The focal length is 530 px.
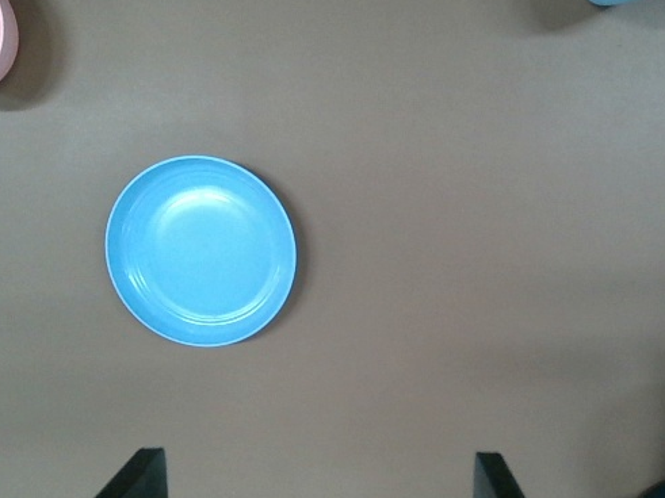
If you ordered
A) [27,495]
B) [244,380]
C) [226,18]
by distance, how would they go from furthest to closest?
[27,495], [244,380], [226,18]

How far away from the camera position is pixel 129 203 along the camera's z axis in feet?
1.82

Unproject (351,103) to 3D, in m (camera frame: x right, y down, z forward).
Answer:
(0.019, -0.147, 0.536)

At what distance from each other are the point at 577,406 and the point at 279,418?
0.34 meters

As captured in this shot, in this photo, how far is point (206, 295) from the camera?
571mm

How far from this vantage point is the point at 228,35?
1.762 ft

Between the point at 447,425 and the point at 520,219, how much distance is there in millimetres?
243

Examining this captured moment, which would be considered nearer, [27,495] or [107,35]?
[107,35]

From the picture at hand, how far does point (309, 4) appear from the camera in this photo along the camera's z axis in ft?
1.73

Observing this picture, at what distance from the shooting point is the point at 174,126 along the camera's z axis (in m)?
0.56

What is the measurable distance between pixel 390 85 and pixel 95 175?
0.32 metres

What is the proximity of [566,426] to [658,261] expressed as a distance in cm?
20.7

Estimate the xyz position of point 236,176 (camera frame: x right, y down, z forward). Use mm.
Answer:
(-97, -73, 543)

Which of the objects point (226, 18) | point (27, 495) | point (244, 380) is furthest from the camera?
point (27, 495)

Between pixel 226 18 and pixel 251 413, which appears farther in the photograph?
pixel 251 413

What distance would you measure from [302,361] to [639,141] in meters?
0.42

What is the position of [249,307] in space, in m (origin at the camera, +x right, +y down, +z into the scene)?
(-0.088, 0.064, 0.566)

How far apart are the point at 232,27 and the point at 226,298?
276mm

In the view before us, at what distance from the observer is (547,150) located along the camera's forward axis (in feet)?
1.73

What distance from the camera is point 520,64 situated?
1.696ft

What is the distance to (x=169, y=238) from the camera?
0.57 m

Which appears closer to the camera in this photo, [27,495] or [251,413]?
[251,413]

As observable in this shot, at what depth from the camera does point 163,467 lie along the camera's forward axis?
151 millimetres
